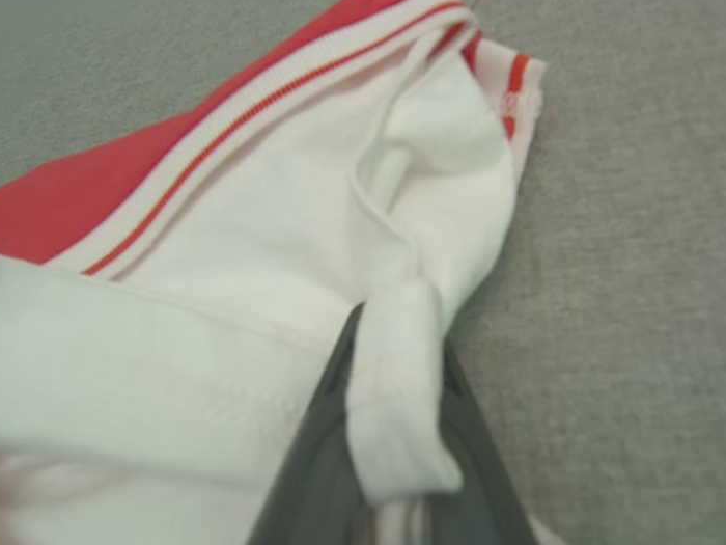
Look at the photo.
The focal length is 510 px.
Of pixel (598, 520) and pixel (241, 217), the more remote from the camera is pixel (241, 217).
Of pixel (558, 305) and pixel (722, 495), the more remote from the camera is pixel (558, 305).
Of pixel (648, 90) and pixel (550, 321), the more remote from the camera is pixel (648, 90).
